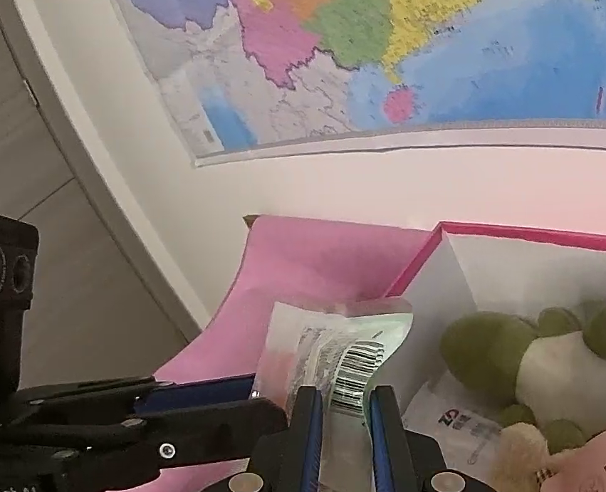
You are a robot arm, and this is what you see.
What's the depth to the spot at pixel (110, 70)?
[1] 17.3 inches [2] 9.2 inches [3] 32.5 inches
Answer: [3] 32.5 inches
What's the depth to the spot at pixel (501, 44)?
[1] 8.8 inches [2] 4.1 inches
Answer: [1] 8.8 inches
What's the depth to the spot at pixel (60, 222)?
[1] 23.5 inches [2] 49.0 inches
Answer: [2] 49.0 inches
What's the depth to the spot at pixel (466, 91)?
[1] 5.9 inches [2] 10.5 inches [3] 18.6 inches
Answer: [2] 10.5 inches
